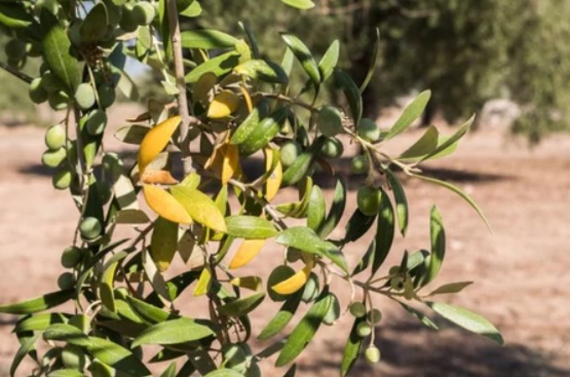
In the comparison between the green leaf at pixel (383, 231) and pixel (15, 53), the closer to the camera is the green leaf at pixel (383, 231).
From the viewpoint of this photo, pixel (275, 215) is 74.4 centimetres away.
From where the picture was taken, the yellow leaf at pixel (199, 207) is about 69.3 centimetres away.
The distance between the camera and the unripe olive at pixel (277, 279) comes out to 73.6 centimetres.
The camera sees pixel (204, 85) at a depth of 75.6 centimetres.
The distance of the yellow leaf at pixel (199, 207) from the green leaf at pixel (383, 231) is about 13.4 centimetres.
